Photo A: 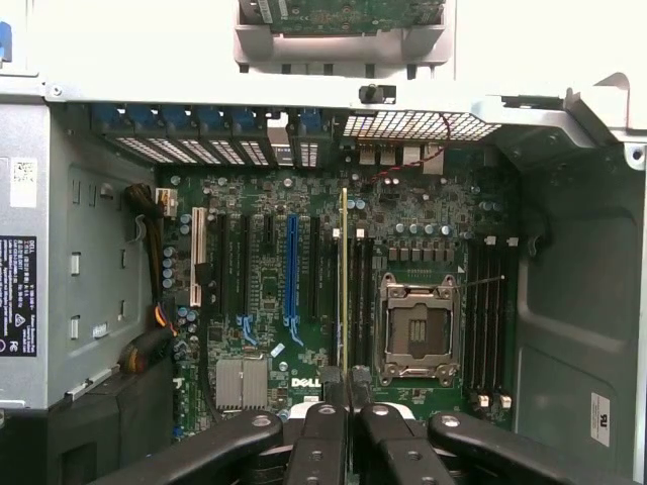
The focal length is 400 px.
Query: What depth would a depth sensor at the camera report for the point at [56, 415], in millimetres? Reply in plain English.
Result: 211 mm, roughly.
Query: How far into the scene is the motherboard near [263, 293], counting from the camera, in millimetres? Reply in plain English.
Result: It's roughly 358 mm from the lens.
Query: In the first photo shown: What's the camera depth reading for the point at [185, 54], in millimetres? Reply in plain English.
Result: Approximately 369 mm.
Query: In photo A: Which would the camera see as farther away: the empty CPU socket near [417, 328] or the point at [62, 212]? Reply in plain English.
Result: The empty CPU socket near [417, 328].
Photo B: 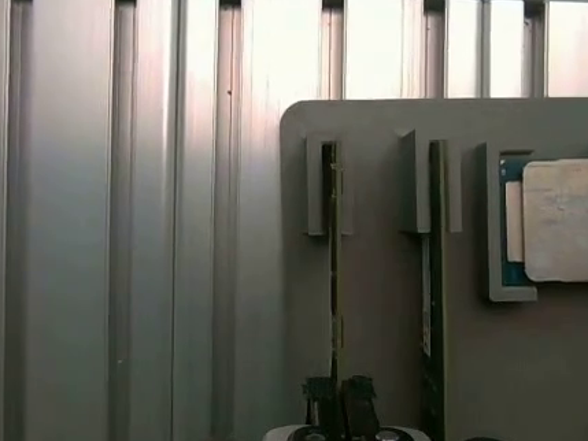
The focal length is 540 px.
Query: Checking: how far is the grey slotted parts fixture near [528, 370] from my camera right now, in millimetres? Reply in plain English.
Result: Maybe 201 mm.
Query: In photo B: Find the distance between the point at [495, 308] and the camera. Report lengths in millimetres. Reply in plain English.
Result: 200 mm, roughly.
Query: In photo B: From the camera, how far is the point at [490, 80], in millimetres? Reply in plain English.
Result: 208 mm, roughly.
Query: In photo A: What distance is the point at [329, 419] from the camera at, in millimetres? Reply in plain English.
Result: Somewhere near 105 mm.
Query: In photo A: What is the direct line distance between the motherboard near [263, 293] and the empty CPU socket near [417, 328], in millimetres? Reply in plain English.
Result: roughly 142 mm
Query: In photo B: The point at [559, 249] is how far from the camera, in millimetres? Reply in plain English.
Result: 188 mm.
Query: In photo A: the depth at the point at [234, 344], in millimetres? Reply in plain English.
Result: It's about 357 mm away.
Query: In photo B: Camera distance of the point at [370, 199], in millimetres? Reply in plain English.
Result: It's 201 mm away.
